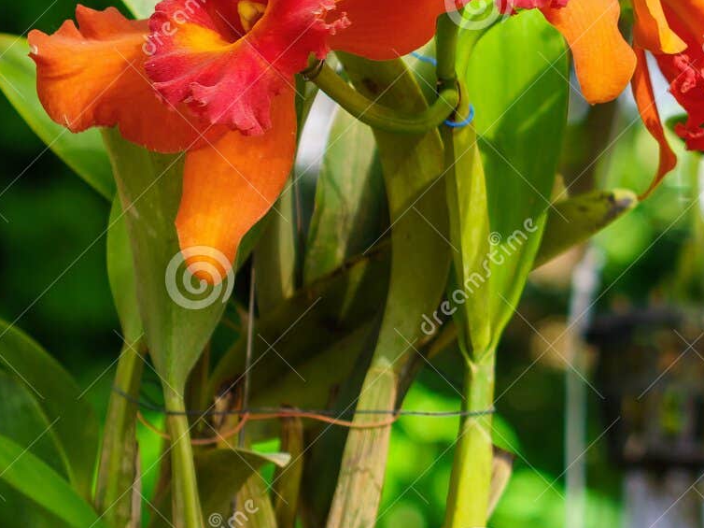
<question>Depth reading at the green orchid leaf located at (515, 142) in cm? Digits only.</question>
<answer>68.0</answer>
